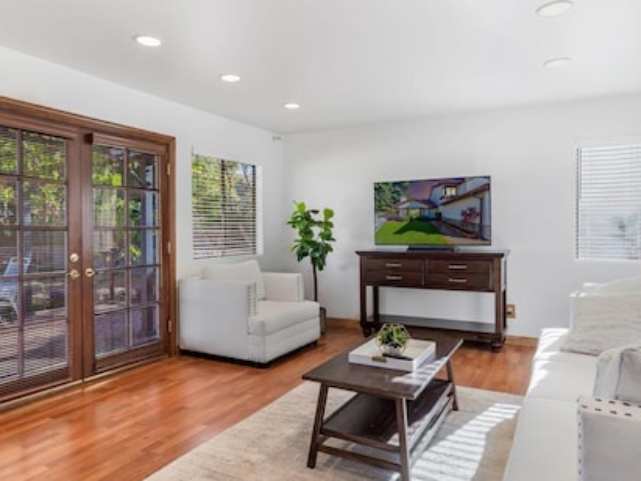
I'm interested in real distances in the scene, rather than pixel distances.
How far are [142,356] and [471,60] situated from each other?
3.62m

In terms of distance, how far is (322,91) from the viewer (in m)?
4.12

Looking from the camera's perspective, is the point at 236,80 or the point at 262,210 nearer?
the point at 236,80

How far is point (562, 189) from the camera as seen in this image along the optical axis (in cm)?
461

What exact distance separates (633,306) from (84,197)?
3.86m

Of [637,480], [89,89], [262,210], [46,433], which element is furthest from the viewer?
[262,210]

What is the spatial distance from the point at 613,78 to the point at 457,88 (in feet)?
4.03

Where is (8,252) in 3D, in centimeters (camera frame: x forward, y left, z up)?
(314, 211, -8)

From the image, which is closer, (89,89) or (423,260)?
(89,89)

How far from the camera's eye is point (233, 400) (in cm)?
328

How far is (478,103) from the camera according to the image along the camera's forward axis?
4602 millimetres

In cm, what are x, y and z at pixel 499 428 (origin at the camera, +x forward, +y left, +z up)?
(277, -105, -110)

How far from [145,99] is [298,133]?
224 cm

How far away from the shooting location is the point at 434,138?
5189 millimetres

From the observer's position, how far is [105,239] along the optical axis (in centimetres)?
379

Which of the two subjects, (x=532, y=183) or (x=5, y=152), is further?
(x=532, y=183)

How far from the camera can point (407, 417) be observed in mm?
2446

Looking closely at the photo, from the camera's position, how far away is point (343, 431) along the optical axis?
2.29 m

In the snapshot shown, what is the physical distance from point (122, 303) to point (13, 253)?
997 mm

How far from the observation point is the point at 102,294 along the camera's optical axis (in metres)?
3.78

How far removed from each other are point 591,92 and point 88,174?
4.40m

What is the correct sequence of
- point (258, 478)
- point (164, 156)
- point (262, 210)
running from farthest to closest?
point (262, 210), point (164, 156), point (258, 478)

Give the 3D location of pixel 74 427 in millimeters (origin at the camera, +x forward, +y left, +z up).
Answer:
(2871, 1509, -1139)
